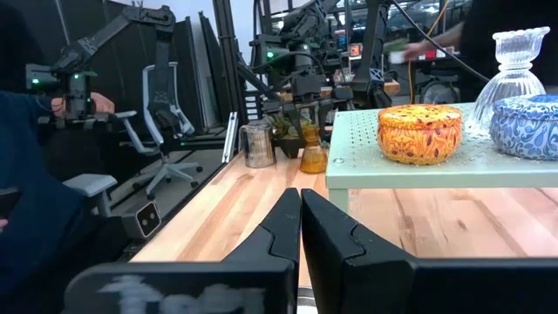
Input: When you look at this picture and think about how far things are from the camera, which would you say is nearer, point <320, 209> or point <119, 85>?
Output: Point <320, 209>.
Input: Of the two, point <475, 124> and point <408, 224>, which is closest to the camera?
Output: Point <475, 124>.
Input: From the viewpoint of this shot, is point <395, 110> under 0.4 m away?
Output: Yep.
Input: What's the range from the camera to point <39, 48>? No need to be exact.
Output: 1.80 m.
